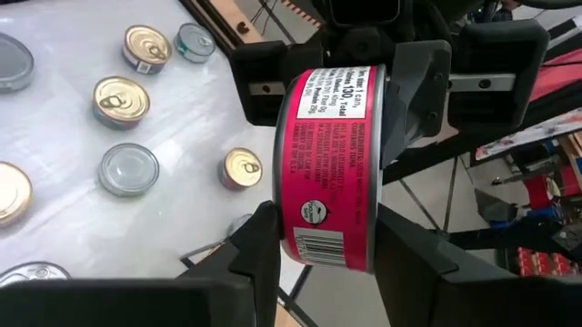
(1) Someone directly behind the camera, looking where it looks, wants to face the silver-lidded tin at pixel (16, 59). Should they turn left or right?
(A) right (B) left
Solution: B
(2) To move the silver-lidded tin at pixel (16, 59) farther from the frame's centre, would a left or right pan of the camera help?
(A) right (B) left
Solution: A
